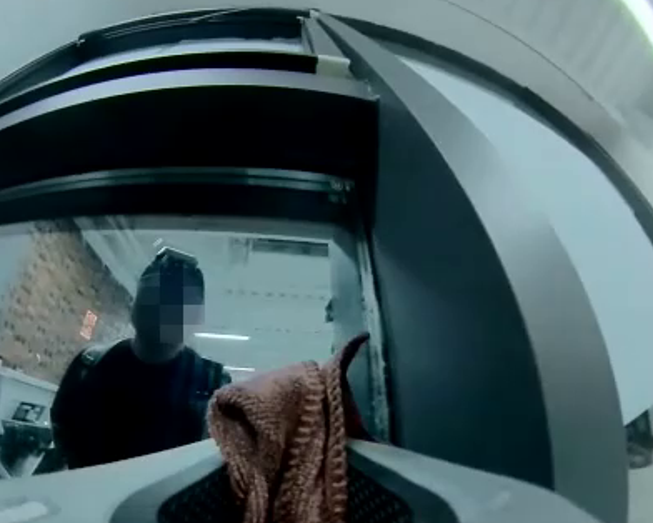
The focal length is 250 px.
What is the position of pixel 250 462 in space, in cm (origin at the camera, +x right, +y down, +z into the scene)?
(-2.3, 6.3, 6.2)

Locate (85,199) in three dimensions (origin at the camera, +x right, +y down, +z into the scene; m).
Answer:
(-0.261, -0.083, 0.210)

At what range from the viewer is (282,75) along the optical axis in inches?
8.00

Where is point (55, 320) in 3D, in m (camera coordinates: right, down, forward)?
(-2.269, 0.395, 1.383)

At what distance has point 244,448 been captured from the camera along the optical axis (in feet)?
0.209

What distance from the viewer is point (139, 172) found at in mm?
211

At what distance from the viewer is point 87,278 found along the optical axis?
1847mm

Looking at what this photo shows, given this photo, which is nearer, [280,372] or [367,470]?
[367,470]

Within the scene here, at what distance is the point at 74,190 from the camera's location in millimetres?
199

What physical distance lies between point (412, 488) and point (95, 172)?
13.35 inches

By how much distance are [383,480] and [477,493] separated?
0.026 metres

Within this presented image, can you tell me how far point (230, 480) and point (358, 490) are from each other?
0.042 meters

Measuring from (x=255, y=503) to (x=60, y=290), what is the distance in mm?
2663

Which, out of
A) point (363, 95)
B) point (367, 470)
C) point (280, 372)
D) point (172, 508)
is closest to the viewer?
point (172, 508)

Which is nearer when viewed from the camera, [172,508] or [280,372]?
[172,508]

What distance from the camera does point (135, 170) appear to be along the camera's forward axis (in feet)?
0.689

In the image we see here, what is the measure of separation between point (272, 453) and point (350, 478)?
0.029 m

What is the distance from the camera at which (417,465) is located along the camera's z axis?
6.0cm

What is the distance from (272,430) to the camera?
0.219ft

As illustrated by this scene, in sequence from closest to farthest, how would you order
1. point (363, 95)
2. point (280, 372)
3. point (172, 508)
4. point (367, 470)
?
point (172, 508) < point (367, 470) < point (280, 372) < point (363, 95)

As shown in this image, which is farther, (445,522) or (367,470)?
(367,470)

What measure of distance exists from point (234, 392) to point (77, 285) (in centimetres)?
280.4

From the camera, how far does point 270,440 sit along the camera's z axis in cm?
6.5
